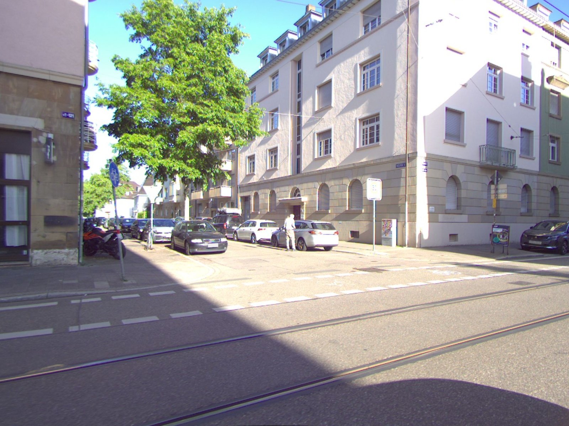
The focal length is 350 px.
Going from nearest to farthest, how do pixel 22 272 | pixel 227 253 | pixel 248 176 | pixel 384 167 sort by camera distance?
pixel 22 272, pixel 227 253, pixel 384 167, pixel 248 176

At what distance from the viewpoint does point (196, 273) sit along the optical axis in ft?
30.6

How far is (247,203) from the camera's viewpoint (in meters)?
35.9

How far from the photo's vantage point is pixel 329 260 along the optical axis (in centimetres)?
1207

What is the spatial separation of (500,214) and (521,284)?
16.4 m

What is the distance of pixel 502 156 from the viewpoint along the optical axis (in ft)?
73.5

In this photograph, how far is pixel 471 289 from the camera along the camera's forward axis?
7442 millimetres

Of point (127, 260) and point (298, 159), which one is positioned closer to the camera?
point (127, 260)

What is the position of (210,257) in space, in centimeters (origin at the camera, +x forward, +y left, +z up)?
(1282, 272, -158)

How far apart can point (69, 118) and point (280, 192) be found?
20.1 meters

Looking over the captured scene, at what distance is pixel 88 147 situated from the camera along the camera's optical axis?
15.3 m

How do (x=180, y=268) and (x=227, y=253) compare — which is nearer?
(x=180, y=268)

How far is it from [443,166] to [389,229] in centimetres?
443

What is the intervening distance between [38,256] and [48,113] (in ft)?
12.7

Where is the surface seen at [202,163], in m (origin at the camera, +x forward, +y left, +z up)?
(19.01, 4.50, 2.58)

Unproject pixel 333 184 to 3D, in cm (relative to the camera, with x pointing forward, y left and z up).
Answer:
(2341, -324, 182)

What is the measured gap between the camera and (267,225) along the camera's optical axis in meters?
21.2

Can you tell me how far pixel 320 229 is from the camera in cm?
1646

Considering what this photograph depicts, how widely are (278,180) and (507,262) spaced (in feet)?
63.8

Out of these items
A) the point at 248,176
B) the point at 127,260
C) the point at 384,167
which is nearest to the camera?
the point at 127,260

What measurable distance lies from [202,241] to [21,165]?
6.61 meters

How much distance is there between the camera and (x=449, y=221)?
19517 millimetres

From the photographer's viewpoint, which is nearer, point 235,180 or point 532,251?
point 532,251
